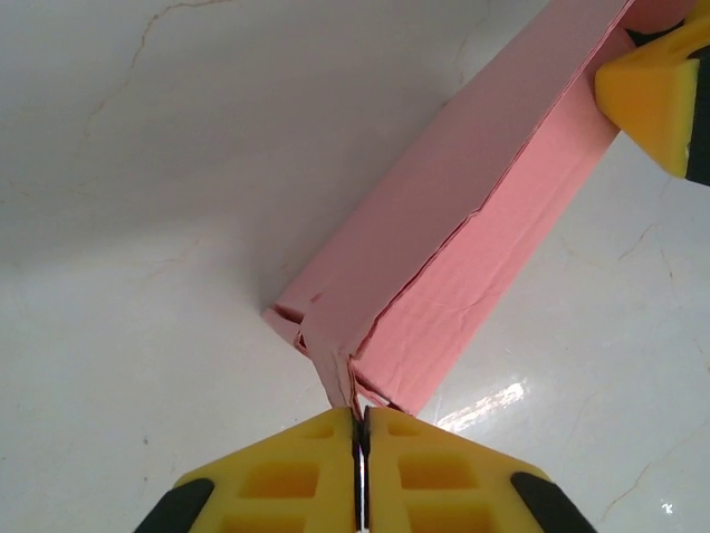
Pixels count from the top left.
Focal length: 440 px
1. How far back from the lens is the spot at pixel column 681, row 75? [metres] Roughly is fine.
around 0.11 metres
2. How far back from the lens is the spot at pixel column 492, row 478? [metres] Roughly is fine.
around 0.06 metres
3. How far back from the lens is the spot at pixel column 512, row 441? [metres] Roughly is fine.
around 0.25 metres
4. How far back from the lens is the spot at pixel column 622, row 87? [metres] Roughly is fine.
around 0.13 metres
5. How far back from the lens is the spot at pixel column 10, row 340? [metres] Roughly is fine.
around 0.18 metres
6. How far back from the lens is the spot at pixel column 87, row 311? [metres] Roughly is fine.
around 0.19 metres
